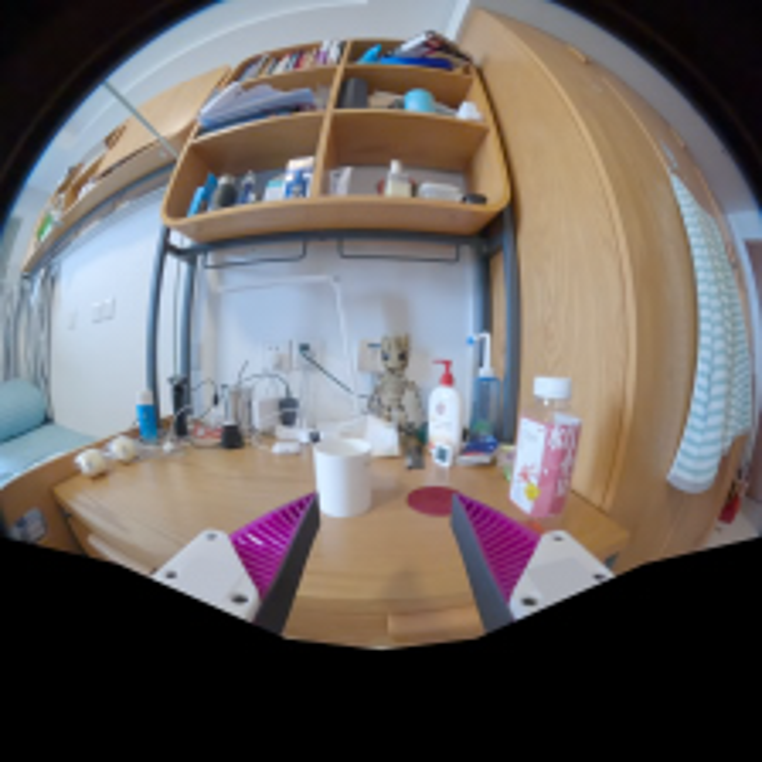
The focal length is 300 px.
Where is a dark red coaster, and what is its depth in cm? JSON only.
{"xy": [437, 501], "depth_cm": 39.2}
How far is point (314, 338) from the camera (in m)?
0.766
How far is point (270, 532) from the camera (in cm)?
10.7
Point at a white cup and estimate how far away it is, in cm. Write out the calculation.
Pixel: (348, 474)
Endpoints: (318, 476), (369, 476)
Apparent size = 369 − 318 = 51 px
Physical size ≈ 6.2 cm
Distance = focal length × physical size ÷ apparent size = 300 × 6.2 ÷ 51 = 36.5 cm
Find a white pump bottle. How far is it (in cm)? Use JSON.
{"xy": [443, 416], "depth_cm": 56.1}
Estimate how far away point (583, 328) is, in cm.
37.8
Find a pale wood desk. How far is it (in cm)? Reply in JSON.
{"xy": [205, 511], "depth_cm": 31.4}
